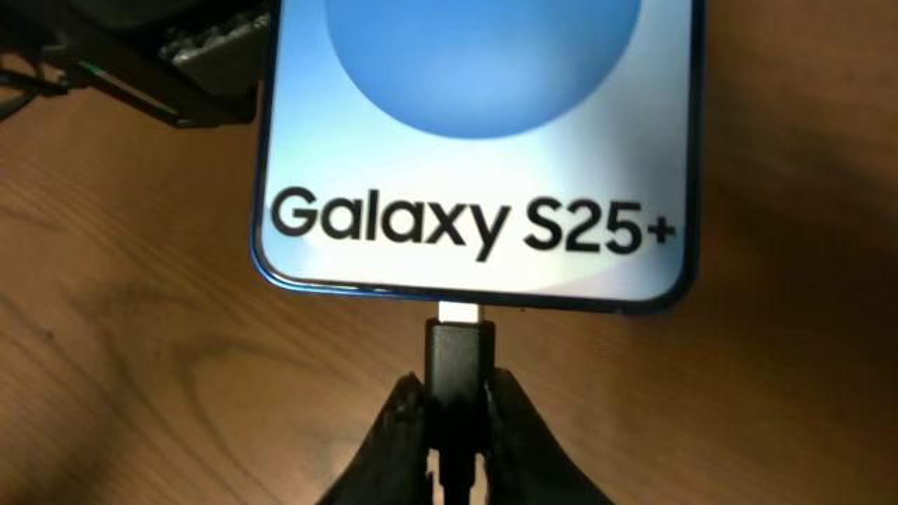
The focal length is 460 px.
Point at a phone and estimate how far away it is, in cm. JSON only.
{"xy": [479, 146], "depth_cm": 7.6}
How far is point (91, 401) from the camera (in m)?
0.299
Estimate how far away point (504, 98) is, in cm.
7.6
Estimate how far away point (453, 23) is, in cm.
7.8
